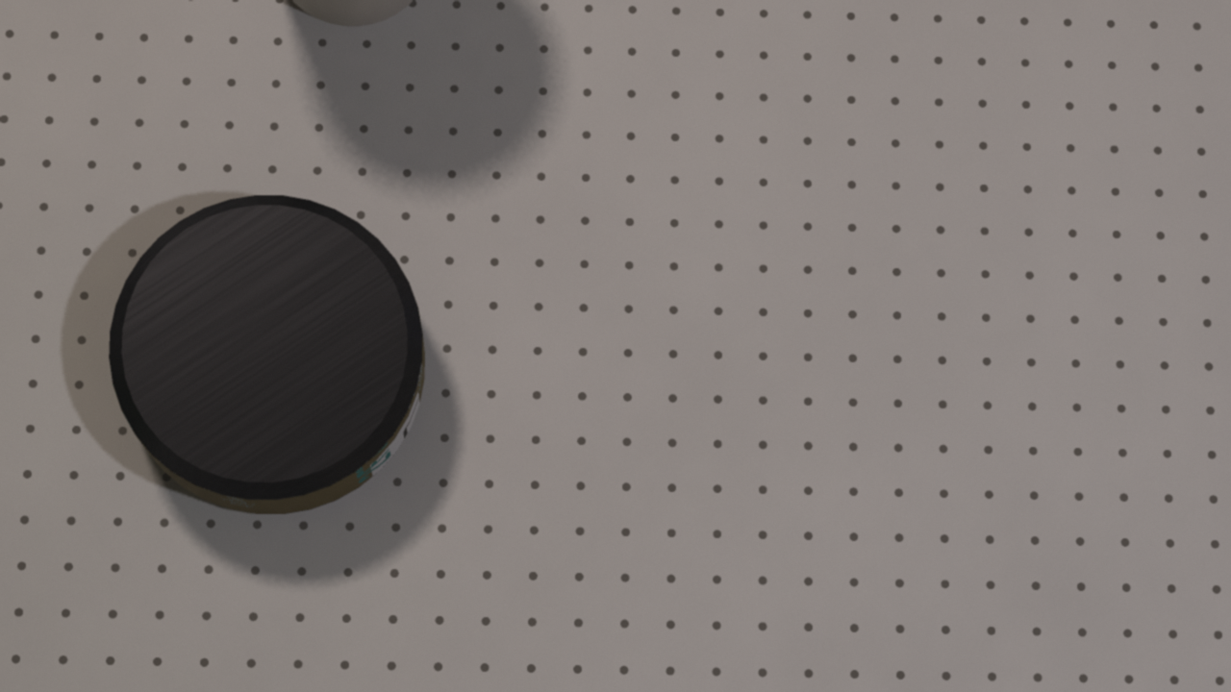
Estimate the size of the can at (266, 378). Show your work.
Actual span: about 8.7 cm
Endpoints: (266, 195), (266, 513)
Apparent span = 513 - 195 = 318 px
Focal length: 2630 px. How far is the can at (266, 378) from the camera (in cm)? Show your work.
Depth = focal length * actual span / apparent span = 2630 * 8.7 / 318 = 72.0 cm
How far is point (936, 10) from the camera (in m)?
0.779
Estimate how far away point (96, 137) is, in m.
0.758
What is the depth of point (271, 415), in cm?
70.8
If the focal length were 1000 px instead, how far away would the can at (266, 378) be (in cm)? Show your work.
Depth = focal length * actual span / apparent span = 1000 * 8.7 / 318 = 27.4 cm
